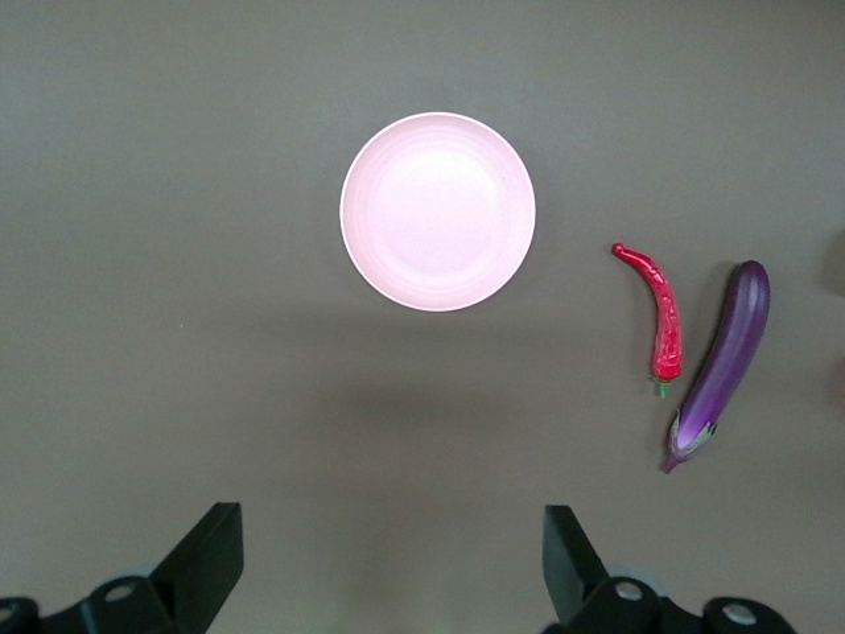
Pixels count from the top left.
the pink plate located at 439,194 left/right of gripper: Right
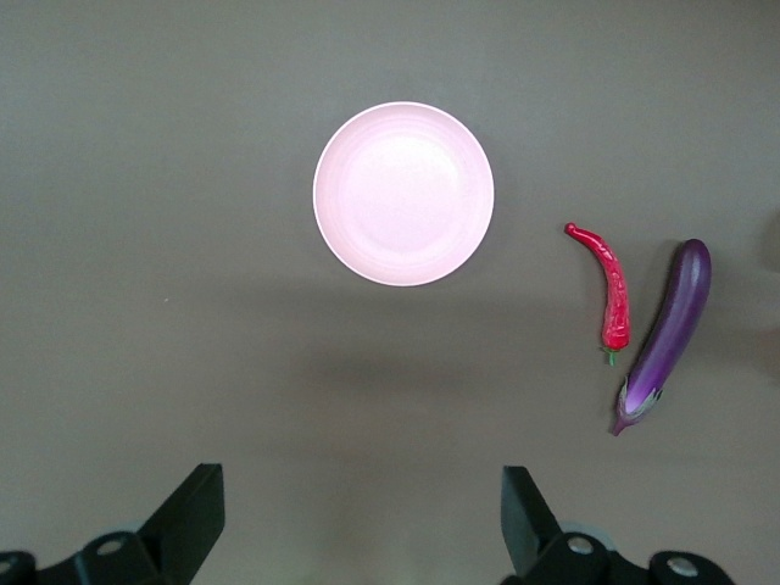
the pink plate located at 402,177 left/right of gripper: Right
